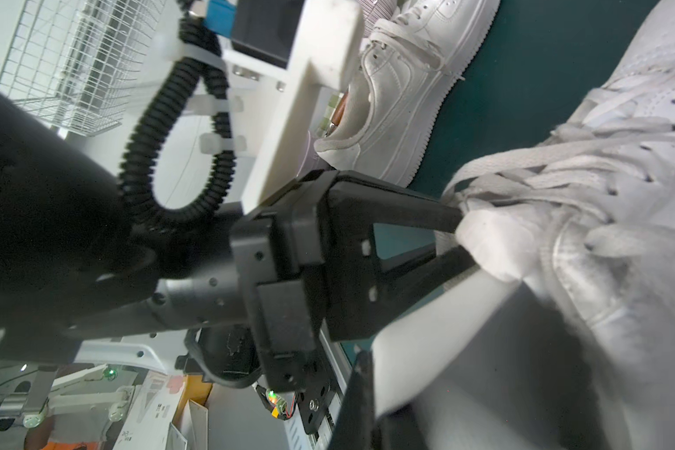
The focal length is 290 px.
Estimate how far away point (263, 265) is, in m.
0.099
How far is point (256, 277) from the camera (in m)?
0.100
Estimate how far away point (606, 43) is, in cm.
22.5
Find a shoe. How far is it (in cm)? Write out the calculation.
Pixel: (421, 50)
Edges: (370, 40), (454, 83)
Size in pixels = √((454 - 370)² + (83 - 40)²) = 94 px
Actual size ≈ 10.4 cm
Distance from the camera = focal length × actual size / size in pixels = 290 × 10.4 / 94 = 32.1 cm
